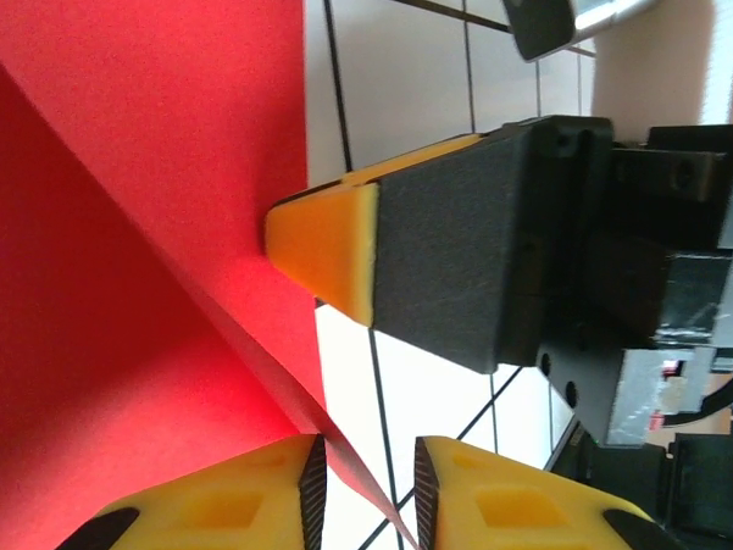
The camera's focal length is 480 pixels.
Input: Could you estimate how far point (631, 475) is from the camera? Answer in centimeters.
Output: I'd estimate 37.7 cm.
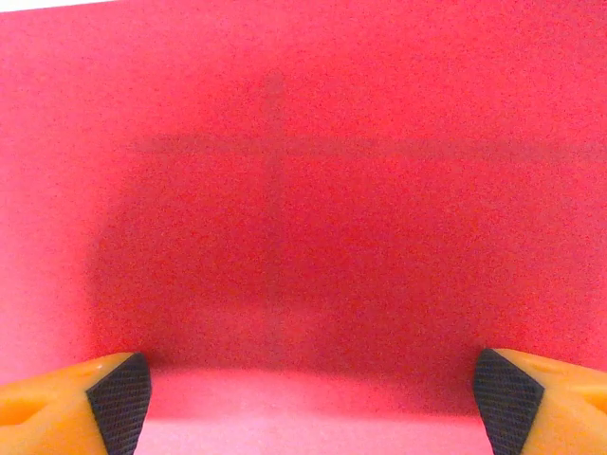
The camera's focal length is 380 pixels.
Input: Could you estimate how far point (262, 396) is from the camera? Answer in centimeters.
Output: I'd estimate 9.7 cm.
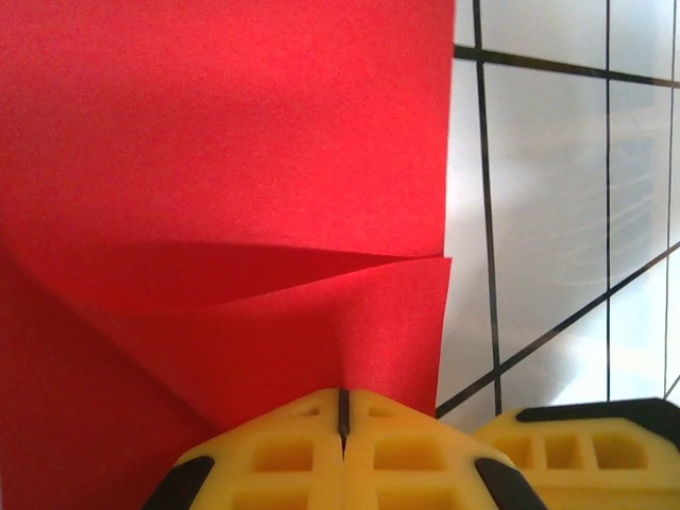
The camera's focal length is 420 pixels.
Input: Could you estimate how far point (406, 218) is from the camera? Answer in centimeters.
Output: I'd estimate 10.6 cm.
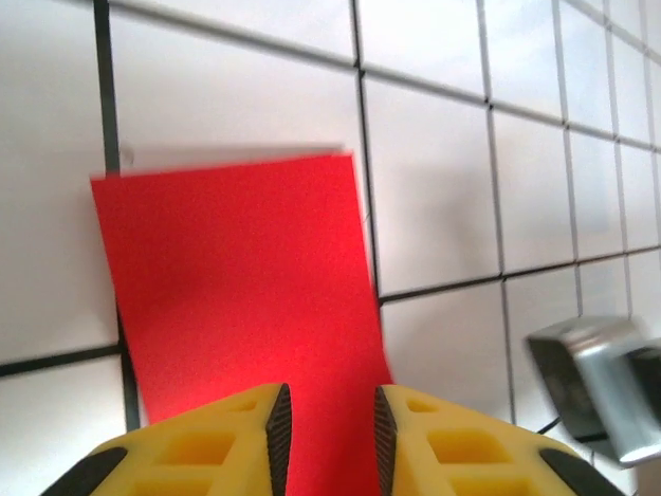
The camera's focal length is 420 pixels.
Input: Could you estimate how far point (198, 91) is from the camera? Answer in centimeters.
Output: I'd estimate 13.6 cm.
